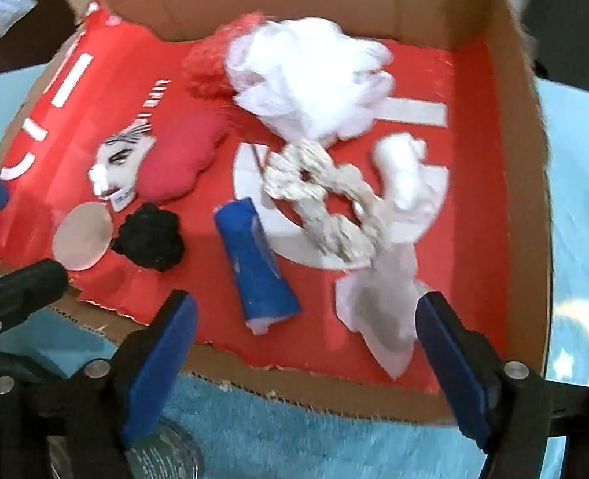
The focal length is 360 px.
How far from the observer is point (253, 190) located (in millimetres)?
222

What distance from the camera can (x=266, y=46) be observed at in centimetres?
17.5

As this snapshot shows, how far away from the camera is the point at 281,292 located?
0.184 m

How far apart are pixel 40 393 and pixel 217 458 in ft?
0.447

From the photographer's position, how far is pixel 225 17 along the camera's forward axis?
26.6 centimetres

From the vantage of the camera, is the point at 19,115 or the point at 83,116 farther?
the point at 83,116

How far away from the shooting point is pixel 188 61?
0.224 m

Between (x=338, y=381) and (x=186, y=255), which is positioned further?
(x=186, y=255)

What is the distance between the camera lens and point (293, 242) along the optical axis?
206 mm

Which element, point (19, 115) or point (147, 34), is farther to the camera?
point (147, 34)

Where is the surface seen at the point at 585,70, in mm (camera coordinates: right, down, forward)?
(655, -358, 533)

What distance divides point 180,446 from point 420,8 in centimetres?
32.9

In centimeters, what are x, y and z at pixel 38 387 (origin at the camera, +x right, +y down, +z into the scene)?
(-6.5, 3.9, 6.8)

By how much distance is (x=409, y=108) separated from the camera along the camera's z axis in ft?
0.750

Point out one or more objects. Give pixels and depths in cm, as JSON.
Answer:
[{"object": "blue roll", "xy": [258, 270], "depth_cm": 18.6}]

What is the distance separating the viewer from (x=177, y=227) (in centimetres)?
20.6

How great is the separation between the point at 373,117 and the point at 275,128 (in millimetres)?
61

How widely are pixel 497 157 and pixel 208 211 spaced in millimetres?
181
